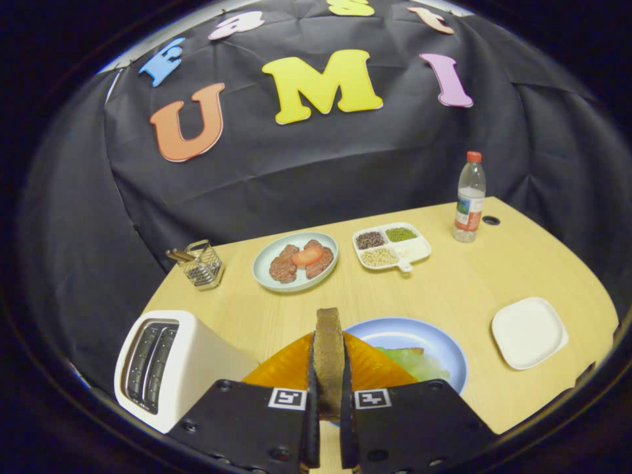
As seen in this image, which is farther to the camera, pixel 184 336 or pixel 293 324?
pixel 293 324

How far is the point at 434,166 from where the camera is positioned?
62.9 centimetres

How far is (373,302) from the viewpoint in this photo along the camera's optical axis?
1.069ft

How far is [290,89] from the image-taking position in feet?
1.67

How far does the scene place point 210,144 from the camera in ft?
1.92

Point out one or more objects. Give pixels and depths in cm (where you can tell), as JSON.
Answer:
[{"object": "blue plate", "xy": [429, 337], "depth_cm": 21.7}, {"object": "tomato slice", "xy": [295, 261], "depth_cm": 45.7}, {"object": "white toaster", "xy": [172, 365]}, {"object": "white square tray", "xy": [528, 332]}, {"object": "wire holder", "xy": [203, 265]}, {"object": "orange sheet", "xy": [288, 365], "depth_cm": 9.2}]

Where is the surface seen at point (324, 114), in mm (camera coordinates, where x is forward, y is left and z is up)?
(559, -17, 440)

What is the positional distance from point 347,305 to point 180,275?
20.07 inches

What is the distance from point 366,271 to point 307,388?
34.5 centimetres

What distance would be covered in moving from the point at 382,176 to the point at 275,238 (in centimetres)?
41.6

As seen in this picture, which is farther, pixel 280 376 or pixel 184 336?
pixel 184 336

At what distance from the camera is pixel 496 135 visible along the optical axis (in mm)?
506

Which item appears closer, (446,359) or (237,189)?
(446,359)

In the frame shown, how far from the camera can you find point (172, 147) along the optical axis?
22.12 inches

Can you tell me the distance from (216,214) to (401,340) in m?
0.72

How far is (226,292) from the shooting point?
43.3cm

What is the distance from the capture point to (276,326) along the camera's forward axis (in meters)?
0.32

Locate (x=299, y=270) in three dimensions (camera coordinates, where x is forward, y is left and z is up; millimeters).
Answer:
(448, 37, -81)
